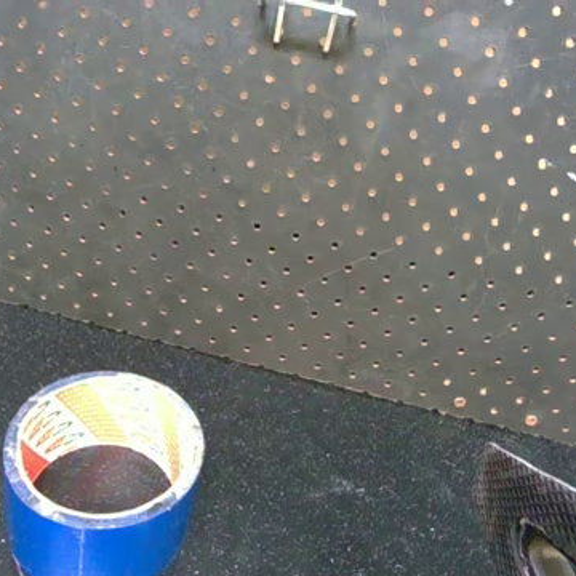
<question>So in this frame, is the pegboard at (418, 216) off to the left or the right of the gripper?</question>
<answer>right</answer>
<question>Locate the tape roll first; is the pegboard at (418, 216) on its left or right side in the image?</question>
<answer>right</answer>
<question>Against the pegboard at (418, 216), is the tape roll down or up in the picture?</question>
<answer>down</answer>
